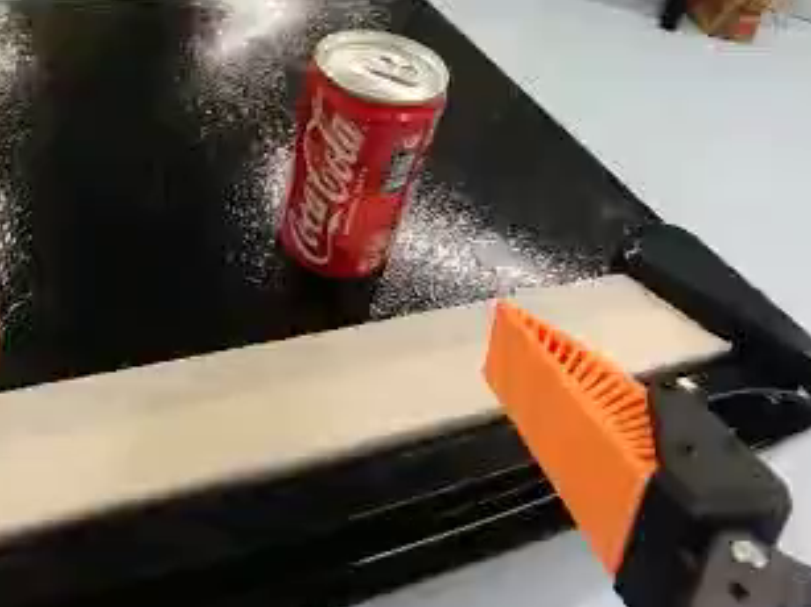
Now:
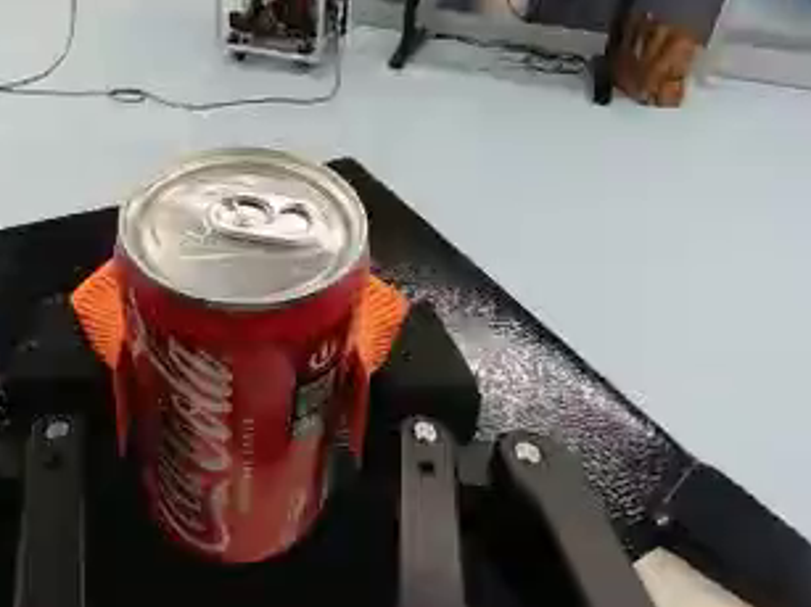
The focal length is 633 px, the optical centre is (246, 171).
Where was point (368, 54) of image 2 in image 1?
out of view
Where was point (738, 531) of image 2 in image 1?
[693, 268]
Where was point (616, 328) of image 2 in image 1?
hidden
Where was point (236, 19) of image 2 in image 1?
out of view
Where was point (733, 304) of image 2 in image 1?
[751, 235]
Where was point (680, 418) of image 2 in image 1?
hidden
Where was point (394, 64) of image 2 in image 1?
out of view
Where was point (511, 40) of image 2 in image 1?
out of view
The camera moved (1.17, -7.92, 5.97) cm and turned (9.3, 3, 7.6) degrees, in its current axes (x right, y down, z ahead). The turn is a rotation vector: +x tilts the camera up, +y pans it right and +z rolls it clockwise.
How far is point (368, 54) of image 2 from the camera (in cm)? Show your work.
Same point in image 1: out of view, so can't triangulate
Estimated depth ≈ 316.9 cm
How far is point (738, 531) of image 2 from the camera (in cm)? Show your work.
Same point in image 1: (693, 268)
Lens distortion: small
With the camera's turn undone = (693, 268) rotated by (-9.3, -3, -7.6) degrees = (673, 312)
Disparity in y = 312 − 531 = -219 px
Pixels from centre = 312 − 171 = 141 px
Depth = (focal length × move down − pixels from centre × move ahead) / disparity = (633 × (-7.92) − 141 × 5.97) / (-219) = (-5013.36 − 841.77) / (-219) = -5855.13 / (-219) = 26.7 cm
